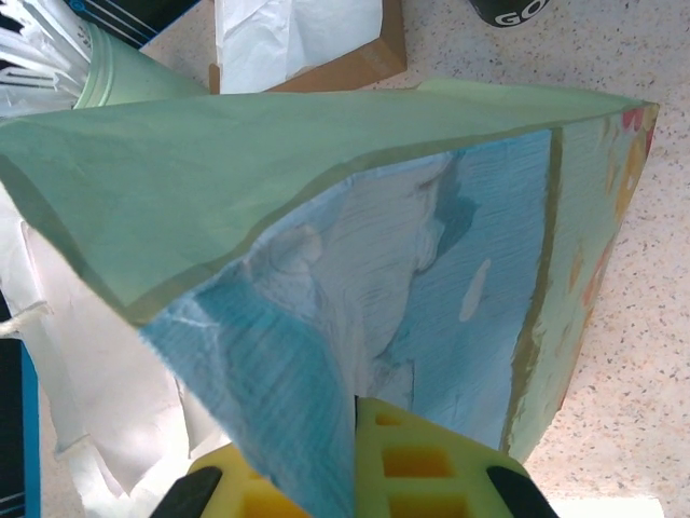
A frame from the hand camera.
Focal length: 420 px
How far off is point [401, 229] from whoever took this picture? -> 9.6 cm
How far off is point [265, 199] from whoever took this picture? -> 7.4 cm
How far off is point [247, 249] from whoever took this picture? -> 6.1 cm
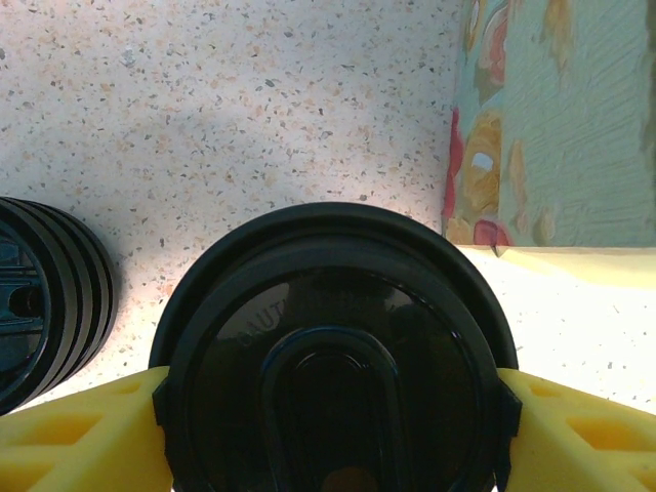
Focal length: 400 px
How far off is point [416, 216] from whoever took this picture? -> 20.3 cm
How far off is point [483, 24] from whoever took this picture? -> 16.4 cm
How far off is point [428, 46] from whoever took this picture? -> 20.0 cm
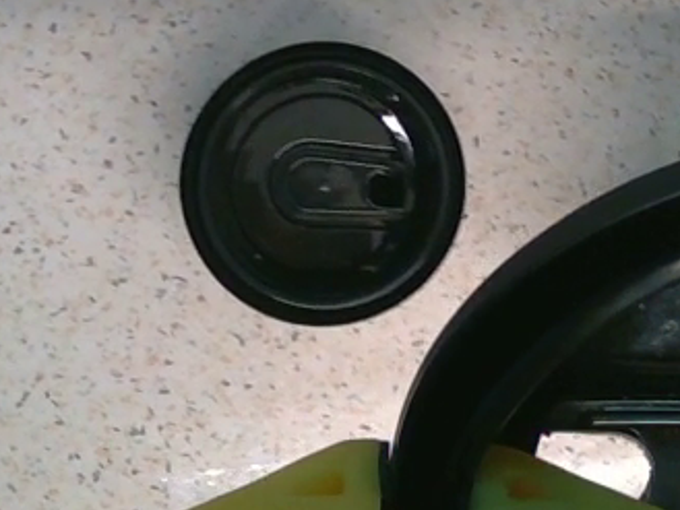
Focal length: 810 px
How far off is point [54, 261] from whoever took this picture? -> 30.8 cm
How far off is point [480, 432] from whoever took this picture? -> 7.5 cm
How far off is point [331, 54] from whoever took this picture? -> 25.2 cm
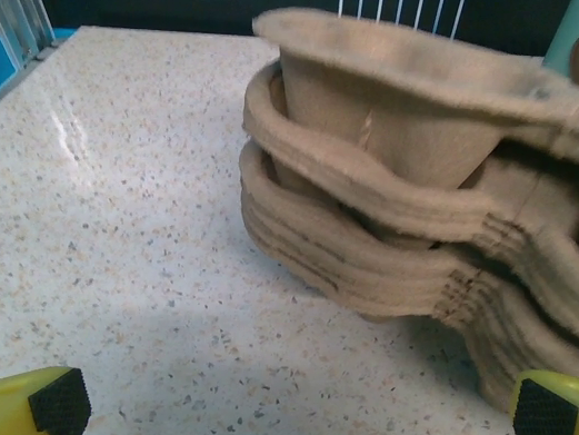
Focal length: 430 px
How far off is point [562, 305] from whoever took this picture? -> 11.0 cm
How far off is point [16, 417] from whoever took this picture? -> 7.2 cm
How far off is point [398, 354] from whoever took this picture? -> 19.3 cm
